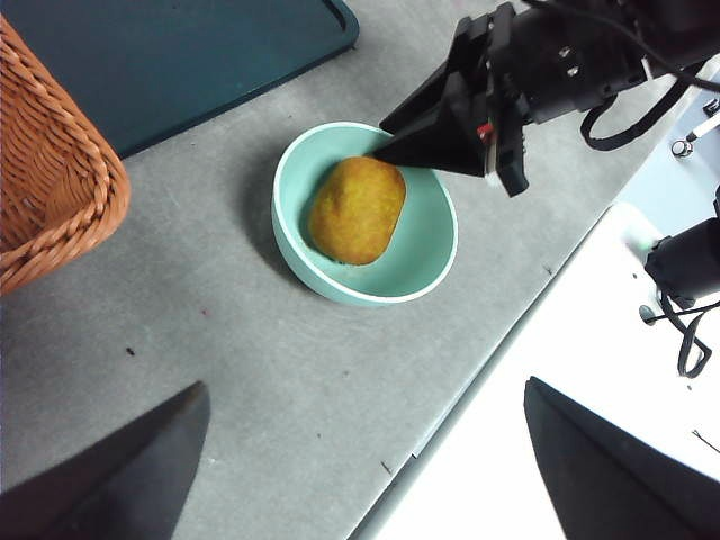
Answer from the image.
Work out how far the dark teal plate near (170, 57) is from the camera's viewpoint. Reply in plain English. The dark teal plate near (170, 57) appears at a camera distance of 345 millimeters.
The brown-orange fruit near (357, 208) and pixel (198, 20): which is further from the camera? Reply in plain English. Between the brown-orange fruit near (357, 208) and pixel (198, 20), the more distant from the lens is pixel (198, 20).
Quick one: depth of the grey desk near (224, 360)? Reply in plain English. Seen from the camera, the grey desk near (224, 360) lies at a depth of 289 millimeters.
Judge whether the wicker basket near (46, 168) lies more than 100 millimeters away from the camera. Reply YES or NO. YES.
